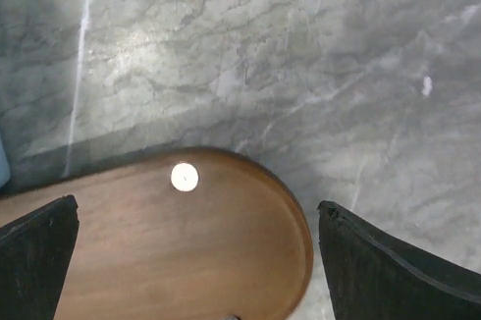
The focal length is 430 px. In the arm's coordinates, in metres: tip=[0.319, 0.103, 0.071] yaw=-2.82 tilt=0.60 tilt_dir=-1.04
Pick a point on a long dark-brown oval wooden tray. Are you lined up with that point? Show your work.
Long dark-brown oval wooden tray: at (192, 257)
Going straight down, the gripper lands at: (208, 177)
Gap right in the picture ≈ -0.008 m
Gap up in the picture ≈ -0.040 m
Picture right, in the arm's axes = (cos(yaw), sin(yaw)) = (cos(-2.82), sin(-2.82)) = (-0.949, -0.316)
Picture up, in the arm's axes = (-sin(yaw), cos(yaw)) = (0.316, -0.949)
Move = gap right × picture right + gap up × picture up = -0.008 × (-0.949, -0.316) + (-0.040) × (0.316, -0.949) = (-0.005, 0.040) m
Goal = tip + move = (0.319, 0.103) + (-0.005, 0.040) = (0.314, 0.143) m
Length of the move = √((-0.005)² + 0.040²) = 0.040 m
Lined up (within 0.02 m)? 0.040 ≥ 0.02, so no
